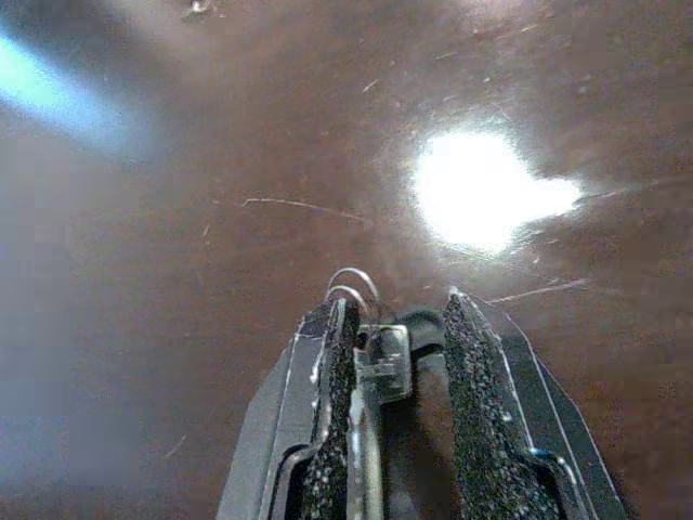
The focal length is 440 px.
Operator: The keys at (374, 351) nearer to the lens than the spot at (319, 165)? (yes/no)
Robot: yes
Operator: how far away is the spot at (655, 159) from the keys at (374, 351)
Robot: about 8.4 cm
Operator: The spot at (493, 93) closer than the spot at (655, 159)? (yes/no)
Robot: no
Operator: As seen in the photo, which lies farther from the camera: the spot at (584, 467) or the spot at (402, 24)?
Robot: the spot at (402, 24)
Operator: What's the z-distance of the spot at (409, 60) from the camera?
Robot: about 14.8 cm
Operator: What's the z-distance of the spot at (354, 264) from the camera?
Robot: about 13.4 cm
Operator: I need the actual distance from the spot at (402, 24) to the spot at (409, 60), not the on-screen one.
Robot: about 1.6 cm
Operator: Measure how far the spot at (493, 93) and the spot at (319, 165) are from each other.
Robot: about 5.9 cm
